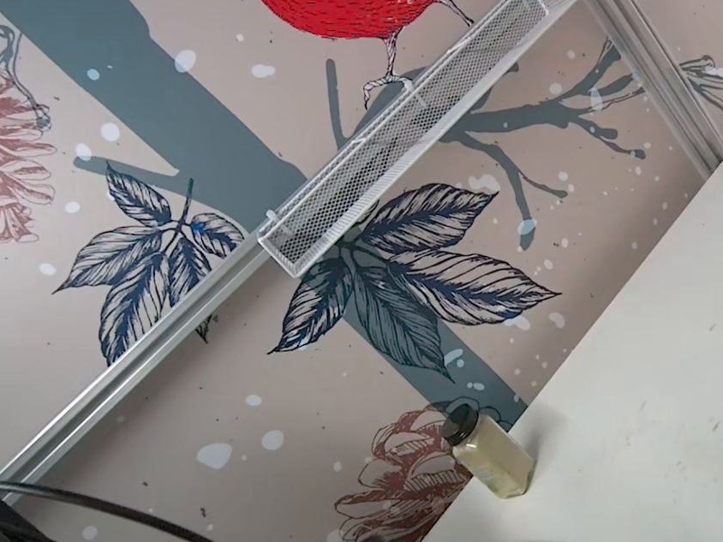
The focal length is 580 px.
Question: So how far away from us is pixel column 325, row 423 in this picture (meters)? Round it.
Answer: 0.76 meters

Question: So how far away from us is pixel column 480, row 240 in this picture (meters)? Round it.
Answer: 0.77 meters

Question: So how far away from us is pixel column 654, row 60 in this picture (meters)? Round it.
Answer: 0.75 meters

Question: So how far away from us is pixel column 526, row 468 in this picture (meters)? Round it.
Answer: 0.61 meters

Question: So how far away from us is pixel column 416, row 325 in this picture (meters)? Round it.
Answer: 0.76 meters

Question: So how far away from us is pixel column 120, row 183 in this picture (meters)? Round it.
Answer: 0.72 meters

